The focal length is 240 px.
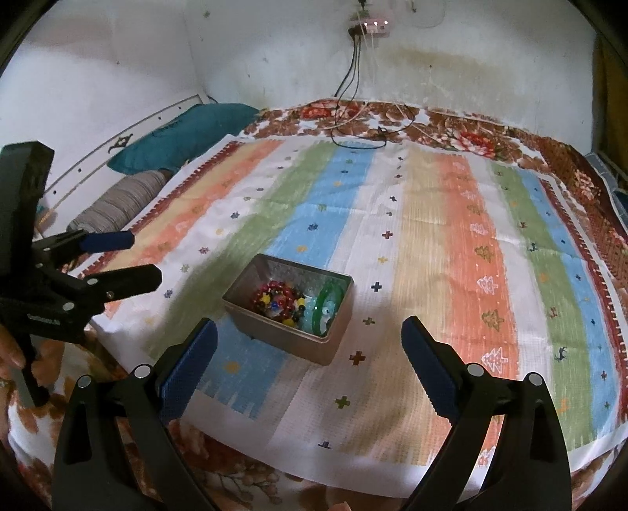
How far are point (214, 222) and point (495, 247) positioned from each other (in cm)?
59.0

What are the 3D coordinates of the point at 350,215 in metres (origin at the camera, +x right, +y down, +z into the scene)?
(0.072, -0.078, 0.468)

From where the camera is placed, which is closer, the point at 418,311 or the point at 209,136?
the point at 418,311

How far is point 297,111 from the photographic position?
98.3 cm

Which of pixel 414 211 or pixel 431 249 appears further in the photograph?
pixel 414 211

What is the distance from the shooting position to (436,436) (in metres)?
0.18

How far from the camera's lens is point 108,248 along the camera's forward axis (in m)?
0.17

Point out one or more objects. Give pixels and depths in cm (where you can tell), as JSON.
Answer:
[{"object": "green bangle", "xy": [328, 303]}, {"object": "teal pillow", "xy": [184, 130], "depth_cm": 80.3}, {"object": "open metal tin", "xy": [314, 350], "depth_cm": 24.7}, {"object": "striped cloth", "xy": [432, 236], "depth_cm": 40.0}]

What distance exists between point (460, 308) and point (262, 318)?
0.27m

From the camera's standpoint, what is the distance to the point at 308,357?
0.27 meters

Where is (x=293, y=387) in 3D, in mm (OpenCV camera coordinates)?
(-23, 150, 246)

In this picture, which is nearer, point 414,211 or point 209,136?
point 414,211

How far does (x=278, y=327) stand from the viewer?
0.25m

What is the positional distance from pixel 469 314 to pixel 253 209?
0.47 metres

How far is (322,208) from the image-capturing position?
19.62 inches

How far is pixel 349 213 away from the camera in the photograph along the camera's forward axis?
47.3 centimetres

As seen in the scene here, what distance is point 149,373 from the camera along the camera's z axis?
6.4cm

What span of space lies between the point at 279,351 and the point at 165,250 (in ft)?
1.16
